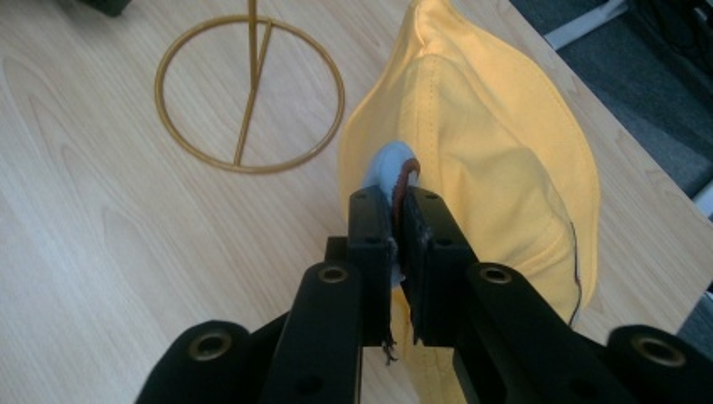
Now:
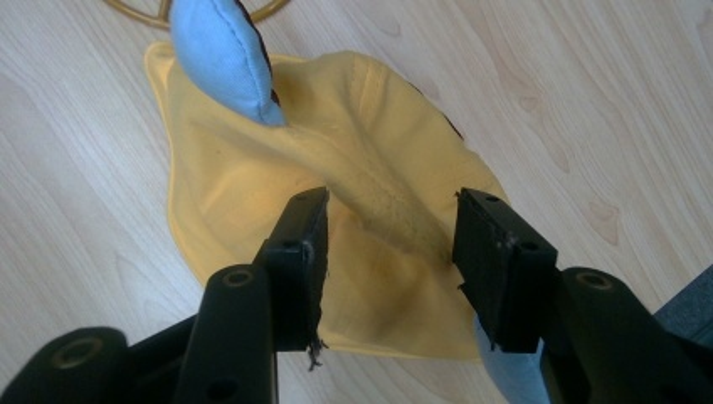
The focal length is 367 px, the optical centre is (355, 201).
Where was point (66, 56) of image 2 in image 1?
[165, 196]
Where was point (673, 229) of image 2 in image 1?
[643, 295]
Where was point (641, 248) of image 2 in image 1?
[622, 313]
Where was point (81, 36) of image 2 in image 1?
[176, 181]
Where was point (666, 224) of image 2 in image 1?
[637, 291]
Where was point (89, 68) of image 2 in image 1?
[182, 203]
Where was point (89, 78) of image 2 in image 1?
[181, 211]
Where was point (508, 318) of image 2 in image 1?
on the gripper
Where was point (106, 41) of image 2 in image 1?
[194, 183]
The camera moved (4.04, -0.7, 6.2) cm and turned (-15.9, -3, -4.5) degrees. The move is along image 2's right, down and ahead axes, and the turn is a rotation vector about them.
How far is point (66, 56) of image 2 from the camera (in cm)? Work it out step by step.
In image 1: (165, 196)
Lens distortion: small
Without the rotation = (165, 196) rotated by (15.9, 3, 4.5) degrees = (185, 78)
Shift in x = 185 - 66 = 119 px
Pixels from centre = 185 - 355 = -170 px
Depth = (focal length * move right - pixels from centre * move ahead) / shift = (367 * 4.04 - (-170) * 6.2) / 119 = (1482.68 - (-1054)) / 119 = 2536.68 / 119 = 21.3 cm
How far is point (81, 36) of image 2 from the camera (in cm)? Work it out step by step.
In image 1: (176, 181)
Lens distortion: small
Without the rotation = (176, 181) rotated by (15.9, 3, 4.5) degrees = (196, 62)
Shift in x = 196 - 81 = 115 px
Pixels from centre = 196 - 355 = -159 px
Depth = (focal length * move right - pixels from centre * move ahead) / shift = (367 * 4.04 - (-159) * 6.2) / 115 = (1482.68 - (-985.8)) / 115 = 2468.48 / 115 = 21.5 cm
